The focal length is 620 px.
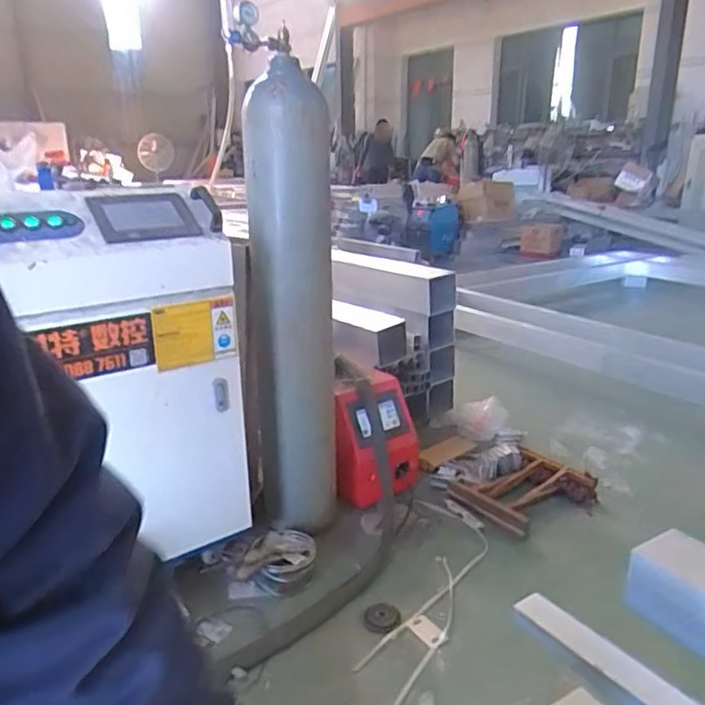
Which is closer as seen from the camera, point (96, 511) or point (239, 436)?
point (96, 511)

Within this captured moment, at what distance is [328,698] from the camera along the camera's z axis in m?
1.242

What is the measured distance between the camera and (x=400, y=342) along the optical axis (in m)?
2.163

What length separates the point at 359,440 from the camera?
1807 millimetres

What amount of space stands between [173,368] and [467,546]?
905 mm

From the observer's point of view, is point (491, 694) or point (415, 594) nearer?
point (491, 694)

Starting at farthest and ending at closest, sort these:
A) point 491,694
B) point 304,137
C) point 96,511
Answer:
point 304,137
point 491,694
point 96,511

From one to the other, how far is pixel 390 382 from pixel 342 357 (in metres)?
0.178

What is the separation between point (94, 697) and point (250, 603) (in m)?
1.202

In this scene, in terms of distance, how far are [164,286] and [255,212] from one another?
0.352 m

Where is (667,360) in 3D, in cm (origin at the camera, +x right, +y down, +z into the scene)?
(114.2, 3.0, 224.0)

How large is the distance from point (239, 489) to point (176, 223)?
0.628 meters

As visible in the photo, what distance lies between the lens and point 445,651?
52.59 inches

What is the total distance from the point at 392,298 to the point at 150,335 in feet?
4.097

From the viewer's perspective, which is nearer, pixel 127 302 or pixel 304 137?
pixel 127 302

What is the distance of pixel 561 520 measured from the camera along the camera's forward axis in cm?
175.8

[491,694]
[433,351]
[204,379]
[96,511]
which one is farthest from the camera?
[433,351]

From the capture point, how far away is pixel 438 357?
2.215m

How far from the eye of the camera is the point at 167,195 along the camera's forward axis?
1.334 metres

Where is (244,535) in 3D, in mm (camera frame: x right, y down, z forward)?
(-279, 474, 1599)

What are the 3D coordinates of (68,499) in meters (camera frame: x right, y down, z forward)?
(-0.148, 0.077, 0.323)

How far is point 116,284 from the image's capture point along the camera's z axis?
48.70 inches

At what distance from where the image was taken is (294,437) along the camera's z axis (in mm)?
1710
